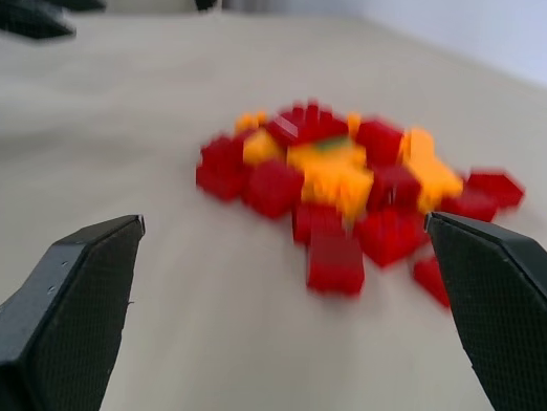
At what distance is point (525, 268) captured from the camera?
2.73 inches

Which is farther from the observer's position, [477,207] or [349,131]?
[349,131]

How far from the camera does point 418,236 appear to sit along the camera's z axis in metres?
0.267

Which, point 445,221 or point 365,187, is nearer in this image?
point 445,221

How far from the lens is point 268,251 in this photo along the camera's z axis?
0.260 meters

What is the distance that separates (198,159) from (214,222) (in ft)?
0.273

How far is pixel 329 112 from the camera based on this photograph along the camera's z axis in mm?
330

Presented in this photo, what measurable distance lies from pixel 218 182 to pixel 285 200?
48 millimetres

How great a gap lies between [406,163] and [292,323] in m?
0.164

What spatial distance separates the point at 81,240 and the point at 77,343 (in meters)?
0.019

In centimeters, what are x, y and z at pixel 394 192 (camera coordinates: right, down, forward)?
(8.5, -0.9, 29.1)

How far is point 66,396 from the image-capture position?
6.3 cm

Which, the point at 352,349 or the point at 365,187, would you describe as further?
the point at 365,187

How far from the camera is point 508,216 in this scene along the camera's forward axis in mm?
326

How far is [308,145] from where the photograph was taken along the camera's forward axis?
31.4 centimetres

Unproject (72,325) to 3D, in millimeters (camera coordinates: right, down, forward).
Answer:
(-32, 19, 65)

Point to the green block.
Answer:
(331,141)

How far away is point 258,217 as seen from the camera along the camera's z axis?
287 mm
